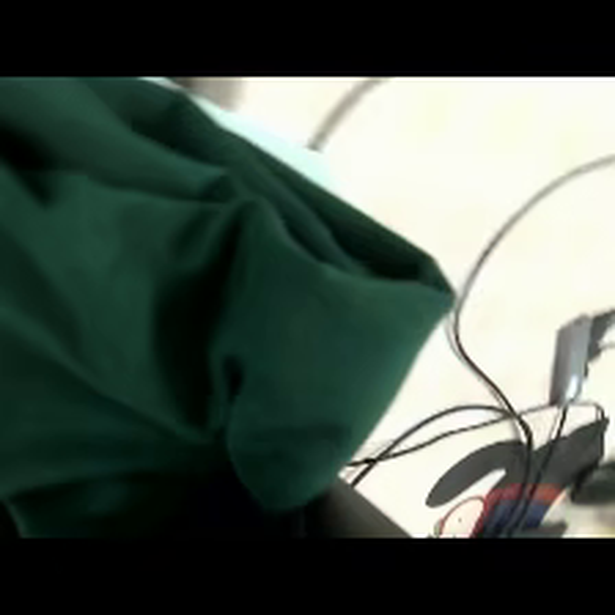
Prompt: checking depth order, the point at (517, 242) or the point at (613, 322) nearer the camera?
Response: the point at (517, 242)

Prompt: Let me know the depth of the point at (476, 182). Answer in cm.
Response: 42.7 cm

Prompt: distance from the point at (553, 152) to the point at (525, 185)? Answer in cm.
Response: 2.9 cm

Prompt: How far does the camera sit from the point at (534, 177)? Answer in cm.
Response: 45.3 cm

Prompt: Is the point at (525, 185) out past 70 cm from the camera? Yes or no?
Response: no

